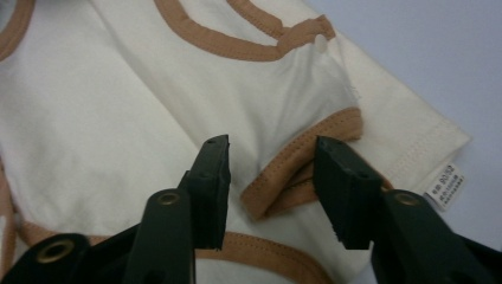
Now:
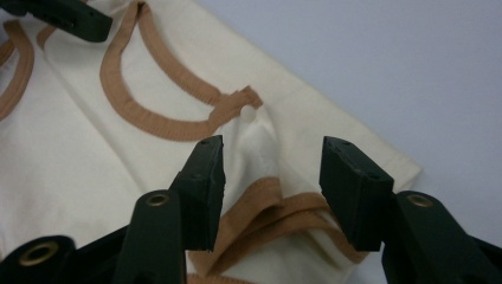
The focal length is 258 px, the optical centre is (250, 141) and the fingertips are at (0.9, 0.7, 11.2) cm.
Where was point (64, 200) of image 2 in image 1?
[79, 147]
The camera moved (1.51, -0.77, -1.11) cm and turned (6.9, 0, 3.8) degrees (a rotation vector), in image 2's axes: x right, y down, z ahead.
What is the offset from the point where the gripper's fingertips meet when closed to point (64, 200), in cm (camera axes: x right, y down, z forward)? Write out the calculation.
In image 1: (79, 147)
Lens distortion: small
Without the rotation = (79, 147) rotated by (-6.9, 0, -3.8) degrees = (79, 190)
Shift in x = 79 - 64 = 15 px
Pixels from centre = 79 - 250 = -171 px
Depth = (focal length · move right - pixels from centre · move ahead) / shift = (258 · 1.51 - (-171) · (-1.11)) / 15 = (389.58 - 189.81) / 15 = 199.77 / 15 = 13.3 cm
Right of the camera = (x - centre x) · depth / focal length = (64 - 250) · 13.3 / 258 = -9.6 cm
Down from the camera = (y - centre y) · depth / focal length = (200 - 141) · 13.3 / 258 = 3.0 cm
Offset = (right, down, depth) - fingertips = (-9.6, 3.0, 13.3) - (0.9, 0.7, 11.2) = (-10.5, 2.3, 2.1) cm
Between the fingers? no
